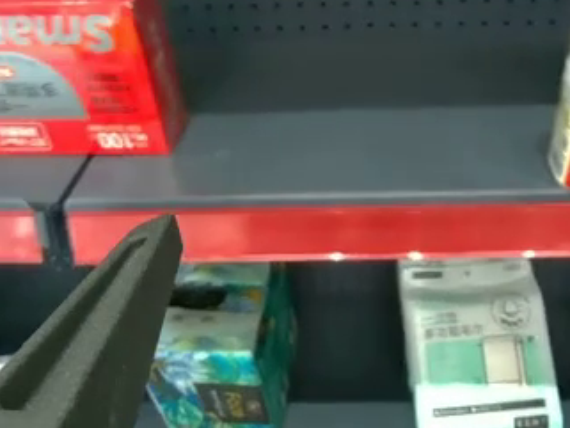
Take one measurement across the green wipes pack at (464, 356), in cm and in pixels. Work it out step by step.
True size ≈ 17.9 cm
Opposite edges: (407, 363), (550, 347)
Apparent size = √((550 − 407)² + (363 − 347)²) = 144 px
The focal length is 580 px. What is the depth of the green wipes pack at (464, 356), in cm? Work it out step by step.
Depth = focal length × true size ÷ apparent size = 580 × 17.9 ÷ 144 = 72.1 cm
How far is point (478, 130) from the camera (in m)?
0.48
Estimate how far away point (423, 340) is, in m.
0.71
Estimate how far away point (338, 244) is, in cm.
42.2
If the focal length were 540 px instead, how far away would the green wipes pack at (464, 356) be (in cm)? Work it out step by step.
Depth = focal length × true size ÷ apparent size = 540 × 17.9 ÷ 144 = 67.1 cm
